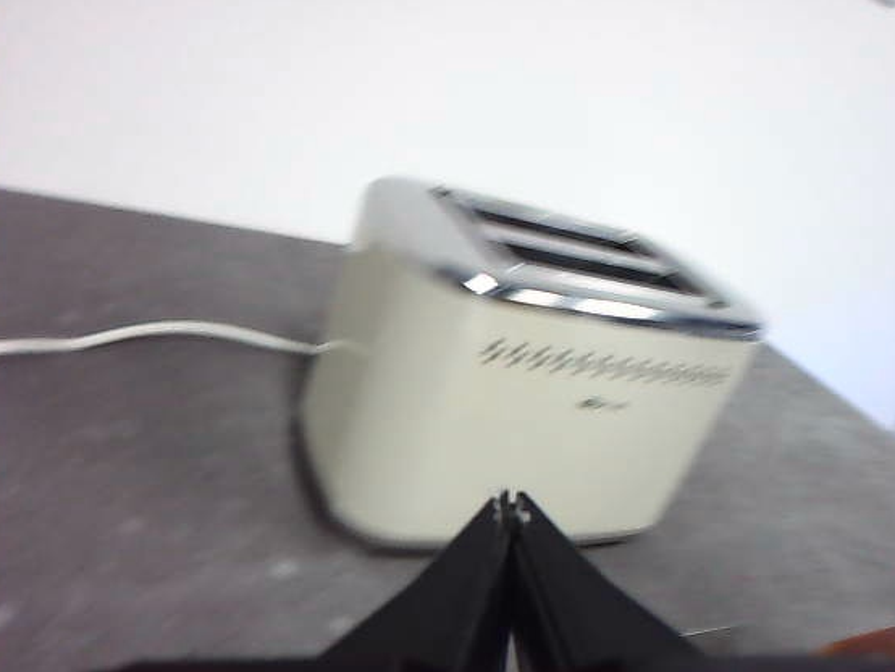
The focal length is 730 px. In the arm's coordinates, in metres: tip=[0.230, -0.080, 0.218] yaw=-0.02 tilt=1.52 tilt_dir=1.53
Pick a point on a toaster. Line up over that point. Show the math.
Toaster: pixel (530, 393)
Spot straight below the gripper: below the picture
Error right in the picture ≈ 0.038 m
Error up in the picture ≈ 0.231 m
Picture right, in the arm's axes = (cos(yaw), sin(yaw)) = (cos(-0.02), sin(-0.02)) = (1.000, -0.020)
Picture up, in the arm's axes = (-sin(yaw), cos(yaw)) = (0.020, 1.000)
Move = error right × picture right + error up × picture up = 0.038 × (1.000, -0.020) + 0.231 × (0.020, 1.000) = (0.043, 0.230) m
Target = tip + move = (0.230, -0.080) + (0.043, 0.230) = (0.273, 0.150) m
Distance to move = √(0.043² + 0.230²) = 0.234 m
Lined up before the move (within 0.02 m)? 0.234 ≥ 0.02, so no
